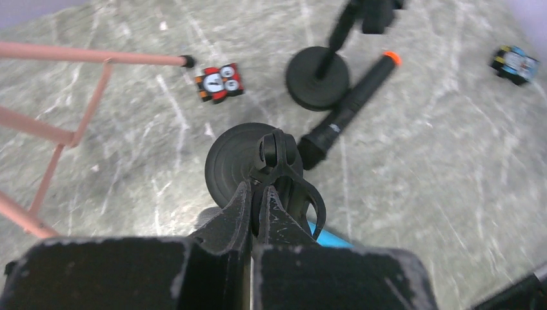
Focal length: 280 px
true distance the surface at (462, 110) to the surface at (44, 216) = 0.687 meters.
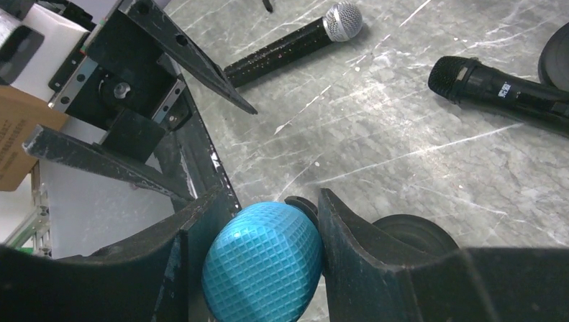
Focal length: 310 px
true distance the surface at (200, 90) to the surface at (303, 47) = 0.239 meters.
